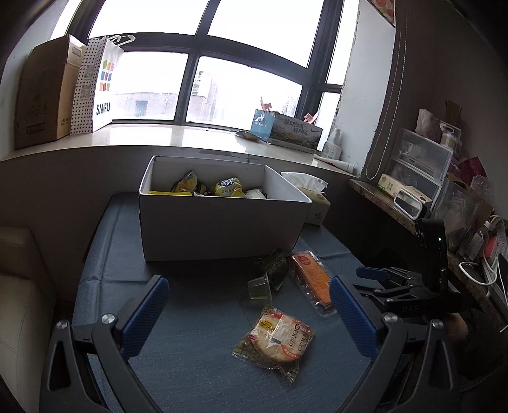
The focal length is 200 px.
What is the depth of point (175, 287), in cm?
26.1
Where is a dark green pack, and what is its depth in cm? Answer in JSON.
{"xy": [274, 265], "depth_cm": 31.3}
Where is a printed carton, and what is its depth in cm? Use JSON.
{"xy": [286, 128], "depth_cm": 84.7}
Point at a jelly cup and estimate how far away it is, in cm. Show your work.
Position in the image: (260, 287)
Edges: (248, 292), (270, 287)
Span in pixels = sqrt((270 - 248)^2 + (292 - 287)^2) = 23 px
Actual span ≈ 3.2 cm
Distance = focal length * actual span / span in pixels = 200 * 3.2 / 23 = 27.8 cm
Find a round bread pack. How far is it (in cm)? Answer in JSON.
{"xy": [276, 338], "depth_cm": 20.5}
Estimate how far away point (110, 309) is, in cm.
19.0
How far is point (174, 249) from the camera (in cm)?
28.7
